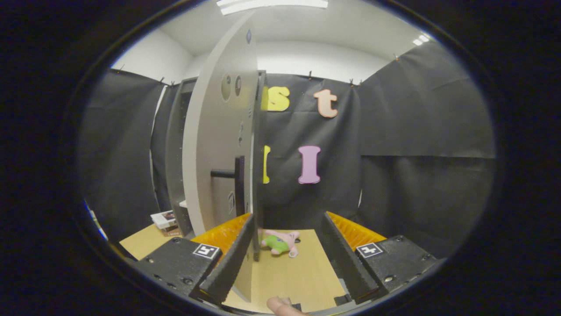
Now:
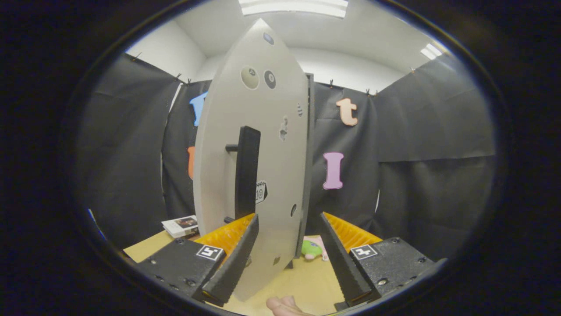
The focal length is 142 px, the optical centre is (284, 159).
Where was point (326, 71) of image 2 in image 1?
[306, 62]
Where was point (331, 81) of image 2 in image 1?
[310, 73]
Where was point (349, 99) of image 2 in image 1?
[329, 90]
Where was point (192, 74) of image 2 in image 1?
[177, 75]
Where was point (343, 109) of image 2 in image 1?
[322, 101]
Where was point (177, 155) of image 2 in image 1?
[164, 153]
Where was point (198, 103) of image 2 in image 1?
hidden
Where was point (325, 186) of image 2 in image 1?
[300, 180]
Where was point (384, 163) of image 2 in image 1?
[366, 157]
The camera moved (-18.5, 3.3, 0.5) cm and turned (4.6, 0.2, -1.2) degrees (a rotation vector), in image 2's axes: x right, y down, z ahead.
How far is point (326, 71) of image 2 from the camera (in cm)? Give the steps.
In image 1: (306, 62)
Lens distortion: too large to triangulate
Estimated depth ≈ 110.5 cm
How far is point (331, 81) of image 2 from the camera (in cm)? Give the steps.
In image 1: (310, 73)
Lens distortion: too large to triangulate
Estimated depth ≈ 102.8 cm
